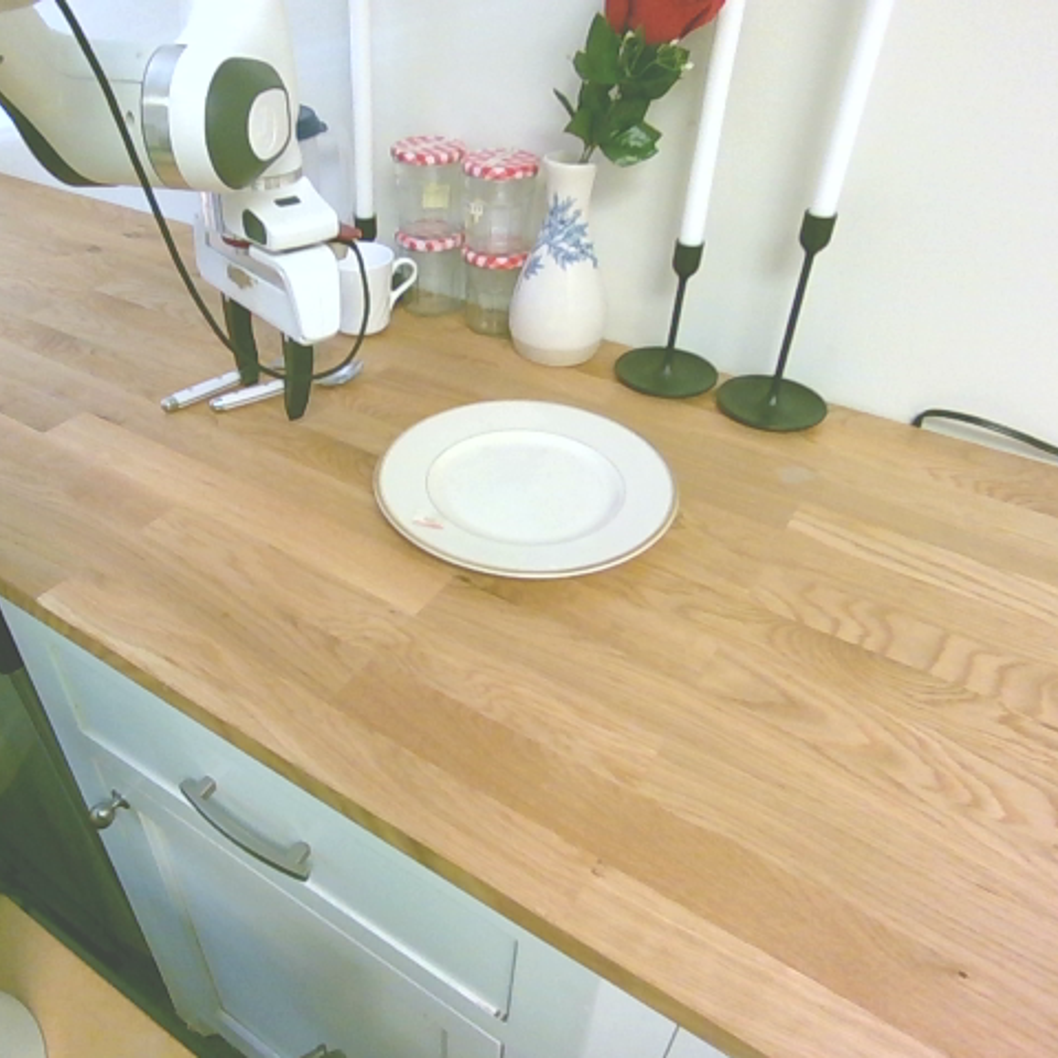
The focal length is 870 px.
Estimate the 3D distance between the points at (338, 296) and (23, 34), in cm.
27.6
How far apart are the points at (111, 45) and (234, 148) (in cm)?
11.0
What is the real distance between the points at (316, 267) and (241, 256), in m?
0.10
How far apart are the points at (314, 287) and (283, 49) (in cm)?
17.2
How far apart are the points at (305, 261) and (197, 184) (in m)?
0.11
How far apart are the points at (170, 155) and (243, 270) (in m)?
0.17
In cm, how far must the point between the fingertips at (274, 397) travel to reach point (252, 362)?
4.6
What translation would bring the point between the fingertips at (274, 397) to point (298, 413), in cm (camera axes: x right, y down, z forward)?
2.9, 1.9, -3.3
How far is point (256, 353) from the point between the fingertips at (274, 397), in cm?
5.0
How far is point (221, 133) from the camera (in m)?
0.57
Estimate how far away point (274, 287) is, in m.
0.72
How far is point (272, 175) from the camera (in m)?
0.69
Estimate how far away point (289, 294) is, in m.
0.69
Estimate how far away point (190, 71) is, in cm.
56.7
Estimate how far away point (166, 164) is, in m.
0.59
